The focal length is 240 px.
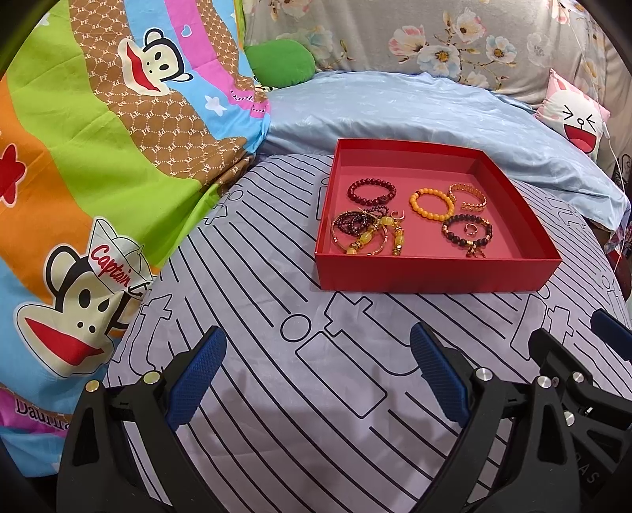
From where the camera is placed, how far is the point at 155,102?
28.8 centimetres

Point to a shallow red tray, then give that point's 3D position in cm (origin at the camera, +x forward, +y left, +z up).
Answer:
[434,272], at (17.7, -9.4, -1.2)

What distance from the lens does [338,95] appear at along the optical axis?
61.4 cm

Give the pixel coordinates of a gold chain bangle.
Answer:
(467, 195)

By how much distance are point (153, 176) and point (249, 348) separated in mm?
309

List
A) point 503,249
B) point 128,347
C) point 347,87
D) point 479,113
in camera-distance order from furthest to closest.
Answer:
1. point 347,87
2. point 479,113
3. point 503,249
4. point 128,347

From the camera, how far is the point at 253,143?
457 mm

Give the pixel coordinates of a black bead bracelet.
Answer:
(467,231)

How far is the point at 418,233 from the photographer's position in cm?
25.5

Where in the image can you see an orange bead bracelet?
[431, 202]

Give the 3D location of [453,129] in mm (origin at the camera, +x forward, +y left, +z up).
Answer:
(403, -290, 269)

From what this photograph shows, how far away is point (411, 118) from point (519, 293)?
0.427 meters

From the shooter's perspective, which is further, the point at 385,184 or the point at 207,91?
the point at 207,91

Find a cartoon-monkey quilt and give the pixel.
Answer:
(98, 157)

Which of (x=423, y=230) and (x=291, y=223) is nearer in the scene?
(x=423, y=230)

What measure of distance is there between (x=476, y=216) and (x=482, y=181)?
0.096 metres

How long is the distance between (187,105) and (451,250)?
1.622 ft

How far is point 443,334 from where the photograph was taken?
0.573 feet

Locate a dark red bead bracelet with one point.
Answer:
(371, 191)

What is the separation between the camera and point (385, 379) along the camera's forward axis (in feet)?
0.524

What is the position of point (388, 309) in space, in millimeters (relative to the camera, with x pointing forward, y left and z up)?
(198, -62, -46)

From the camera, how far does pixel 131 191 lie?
271 millimetres

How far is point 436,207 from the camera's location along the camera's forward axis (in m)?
0.282
